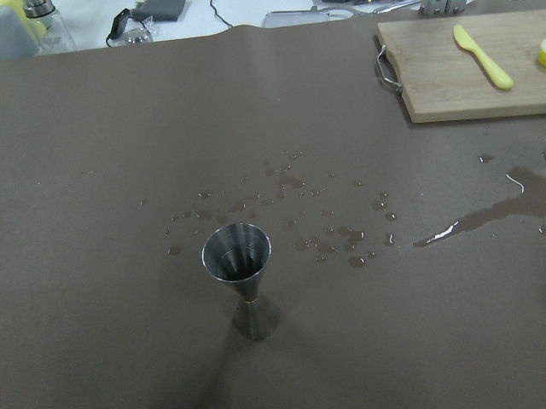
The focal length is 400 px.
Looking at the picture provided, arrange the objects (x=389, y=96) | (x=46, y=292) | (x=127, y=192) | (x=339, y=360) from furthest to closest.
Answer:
(x=389, y=96) → (x=127, y=192) → (x=46, y=292) → (x=339, y=360)

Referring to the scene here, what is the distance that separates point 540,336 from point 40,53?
35.53 inches

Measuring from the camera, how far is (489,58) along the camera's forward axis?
0.554m

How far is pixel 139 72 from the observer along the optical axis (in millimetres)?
643

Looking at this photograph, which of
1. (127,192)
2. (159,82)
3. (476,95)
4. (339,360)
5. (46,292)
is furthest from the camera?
(159,82)

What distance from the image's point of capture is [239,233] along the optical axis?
0.287 meters

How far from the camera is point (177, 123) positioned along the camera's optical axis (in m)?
0.550

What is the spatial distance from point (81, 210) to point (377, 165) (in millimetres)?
350

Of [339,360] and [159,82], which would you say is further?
[159,82]

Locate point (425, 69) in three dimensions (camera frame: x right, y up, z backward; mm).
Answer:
(211, 191, -550)

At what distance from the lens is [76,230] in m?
0.445

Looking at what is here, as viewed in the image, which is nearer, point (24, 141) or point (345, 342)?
point (345, 342)

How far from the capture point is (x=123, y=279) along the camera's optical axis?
39.9cm

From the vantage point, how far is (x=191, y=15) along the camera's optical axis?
0.985 meters

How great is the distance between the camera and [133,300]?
384 millimetres

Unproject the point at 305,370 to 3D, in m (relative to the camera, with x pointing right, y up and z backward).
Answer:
(0.027, -0.136, -0.329)

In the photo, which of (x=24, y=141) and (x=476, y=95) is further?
(x=24, y=141)

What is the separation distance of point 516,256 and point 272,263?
0.234m

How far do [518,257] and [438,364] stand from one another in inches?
5.44

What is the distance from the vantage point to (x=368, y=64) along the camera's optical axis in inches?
23.58

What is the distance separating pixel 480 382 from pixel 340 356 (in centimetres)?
11.0

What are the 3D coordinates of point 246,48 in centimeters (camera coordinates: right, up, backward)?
(-4.4, 26.4, -65.9)

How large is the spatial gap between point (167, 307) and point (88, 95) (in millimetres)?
403
